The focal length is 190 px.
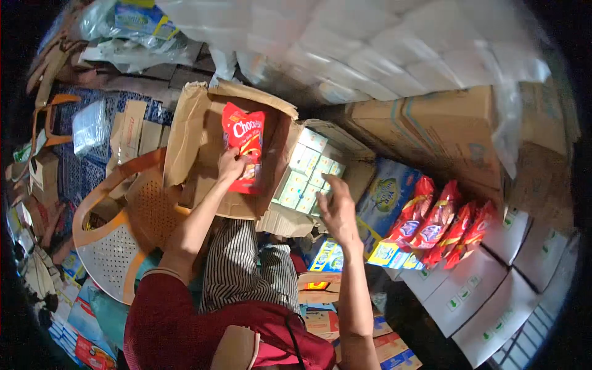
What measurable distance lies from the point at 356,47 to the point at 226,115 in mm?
364

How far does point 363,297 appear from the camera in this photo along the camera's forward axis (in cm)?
29.5

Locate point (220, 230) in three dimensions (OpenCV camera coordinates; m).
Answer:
(-0.240, 0.141, 0.562)

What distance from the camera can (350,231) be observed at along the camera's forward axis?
32.5 centimetres

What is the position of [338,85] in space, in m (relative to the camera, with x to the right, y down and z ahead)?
(0.112, -0.267, 0.446)

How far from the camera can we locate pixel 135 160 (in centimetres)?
62.6

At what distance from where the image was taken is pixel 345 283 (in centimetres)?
31.8

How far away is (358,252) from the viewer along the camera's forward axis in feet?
1.044

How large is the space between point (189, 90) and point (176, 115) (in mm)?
77

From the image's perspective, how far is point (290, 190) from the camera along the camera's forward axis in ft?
2.449

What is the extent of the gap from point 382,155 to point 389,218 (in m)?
0.251

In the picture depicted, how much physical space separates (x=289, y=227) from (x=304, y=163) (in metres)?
0.277

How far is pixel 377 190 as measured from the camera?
2.302ft

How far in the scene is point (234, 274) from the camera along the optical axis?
0.459m

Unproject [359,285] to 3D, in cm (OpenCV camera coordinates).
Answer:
(11.7, 18.3, 30.2)

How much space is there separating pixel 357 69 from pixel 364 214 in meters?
0.552

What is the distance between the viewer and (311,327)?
1.081m
